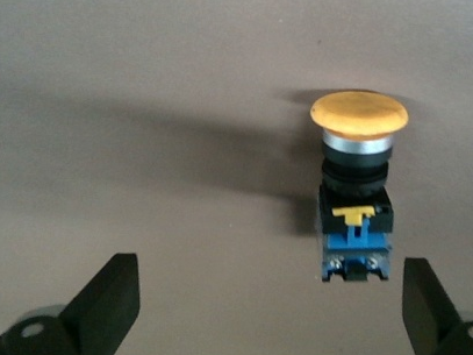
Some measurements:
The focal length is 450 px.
- end effector approach distance the button seen at (355, 196) (mm): 21
- side offset from the fingertips to the button seen at (355, 196) (mm; use signs: + is right): +33
